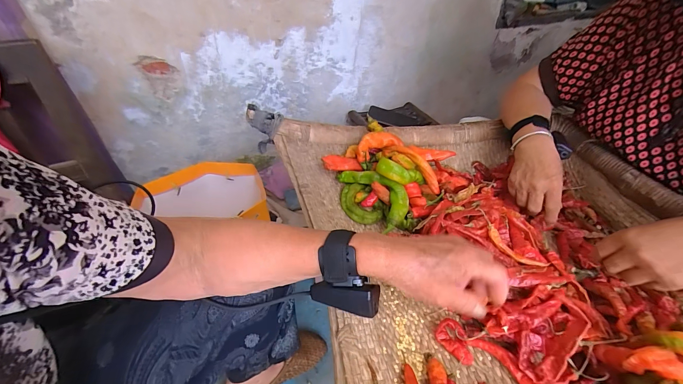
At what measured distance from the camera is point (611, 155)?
1.726 feet

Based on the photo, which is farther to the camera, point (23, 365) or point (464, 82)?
point (464, 82)

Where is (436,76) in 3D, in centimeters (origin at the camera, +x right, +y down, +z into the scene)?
(35.4, -43.1, 108.5)

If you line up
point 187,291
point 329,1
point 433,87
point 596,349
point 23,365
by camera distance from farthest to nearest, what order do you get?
point 433,87
point 329,1
point 596,349
point 187,291
point 23,365

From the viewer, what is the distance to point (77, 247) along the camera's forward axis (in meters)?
0.19

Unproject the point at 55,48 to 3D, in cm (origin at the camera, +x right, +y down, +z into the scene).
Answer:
(-53.0, -26.6, 53.8)

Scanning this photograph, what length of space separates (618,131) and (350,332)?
56.8cm

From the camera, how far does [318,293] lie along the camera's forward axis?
30.6 cm

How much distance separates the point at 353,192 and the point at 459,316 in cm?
24.2

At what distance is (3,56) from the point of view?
43.3 centimetres

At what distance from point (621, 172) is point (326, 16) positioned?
28.09 inches

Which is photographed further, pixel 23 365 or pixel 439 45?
pixel 439 45

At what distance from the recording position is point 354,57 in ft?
2.75

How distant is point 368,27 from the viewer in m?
0.81

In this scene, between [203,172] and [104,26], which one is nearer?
[104,26]

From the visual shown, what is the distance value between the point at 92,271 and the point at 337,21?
29.89 inches

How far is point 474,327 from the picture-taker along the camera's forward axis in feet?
1.20

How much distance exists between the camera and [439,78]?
3.605 feet

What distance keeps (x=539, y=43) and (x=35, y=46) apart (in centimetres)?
159.9

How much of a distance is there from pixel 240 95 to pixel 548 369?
80.3 cm

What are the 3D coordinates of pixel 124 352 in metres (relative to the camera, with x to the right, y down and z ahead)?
(-0.221, 0.163, 0.295)

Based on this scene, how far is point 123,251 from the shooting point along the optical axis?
0.712ft

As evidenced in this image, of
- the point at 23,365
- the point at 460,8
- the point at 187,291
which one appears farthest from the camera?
the point at 460,8
